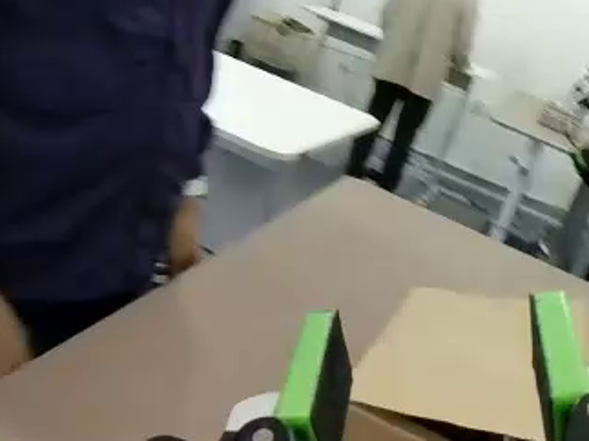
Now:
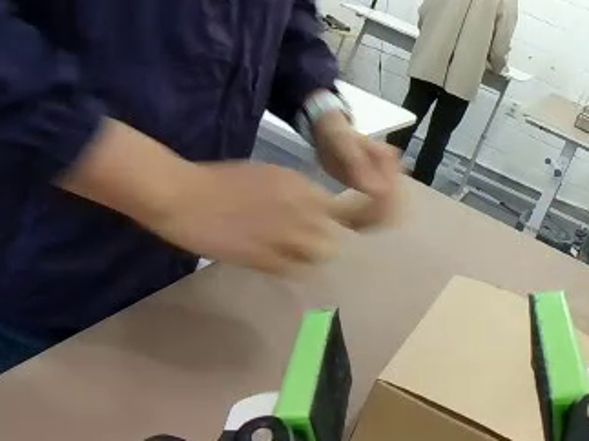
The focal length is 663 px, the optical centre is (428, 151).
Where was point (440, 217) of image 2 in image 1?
[406, 222]
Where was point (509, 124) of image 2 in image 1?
[475, 123]
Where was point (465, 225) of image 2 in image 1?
[430, 229]
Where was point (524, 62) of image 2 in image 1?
[487, 60]
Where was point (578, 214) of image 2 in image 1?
[548, 210]
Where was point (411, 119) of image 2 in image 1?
[373, 123]
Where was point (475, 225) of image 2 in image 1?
[439, 229]
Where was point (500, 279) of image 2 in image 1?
[464, 284]
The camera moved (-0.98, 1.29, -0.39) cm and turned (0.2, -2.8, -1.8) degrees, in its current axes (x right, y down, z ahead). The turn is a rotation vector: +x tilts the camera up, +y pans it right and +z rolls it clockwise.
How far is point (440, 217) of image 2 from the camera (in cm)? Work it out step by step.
Same point in image 1: (406, 222)
Lens distortion: small
Corrected for the turn = (406, 222) rotated by (-0.2, 2.8, 1.8) degrees = (436, 224)
Disparity in y = 224 - 217 = 7 px, too small to triangulate
Depth by eye ≈ 109.2 cm
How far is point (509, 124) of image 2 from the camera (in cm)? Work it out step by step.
Same point in image 1: (475, 123)
Lens distortion: small
Corrected for the turn = (475, 123) rotated by (-0.2, 2.8, 1.8) degrees = (509, 127)
Disparity in y = 127 - 124 = 3 px, too small to triangulate
Depth by eye ≈ 428.2 cm
